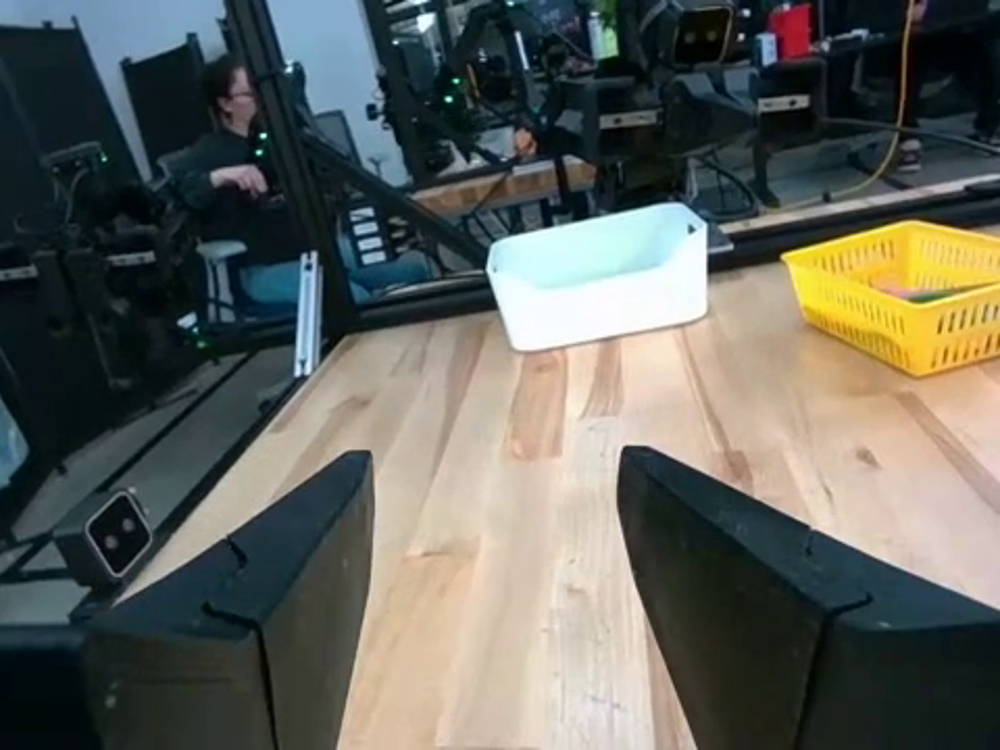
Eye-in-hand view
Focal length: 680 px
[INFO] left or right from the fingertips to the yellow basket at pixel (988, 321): Right
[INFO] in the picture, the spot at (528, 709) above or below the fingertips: Below
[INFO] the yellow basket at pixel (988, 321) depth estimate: 41.3 centimeters
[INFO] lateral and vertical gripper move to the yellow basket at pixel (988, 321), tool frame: Right 32.2 centimeters / down 6.2 centimeters
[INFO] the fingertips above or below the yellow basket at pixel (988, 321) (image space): Below
